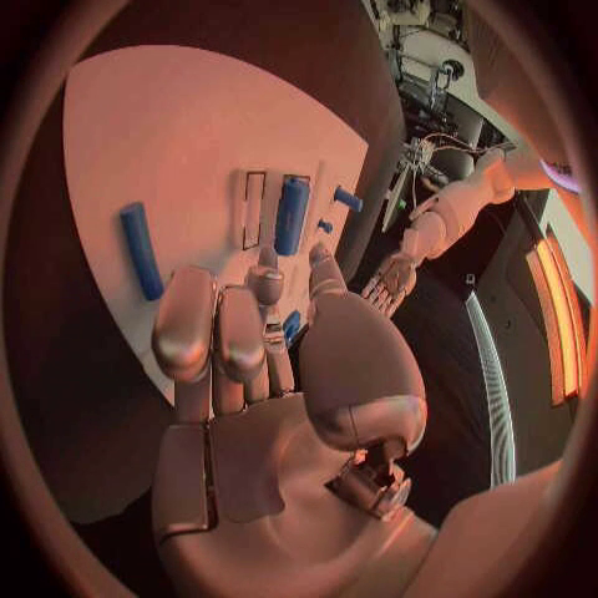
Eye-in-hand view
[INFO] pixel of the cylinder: (290, 213)
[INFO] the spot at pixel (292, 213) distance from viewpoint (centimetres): 14.9
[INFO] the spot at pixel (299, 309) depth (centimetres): 36.7
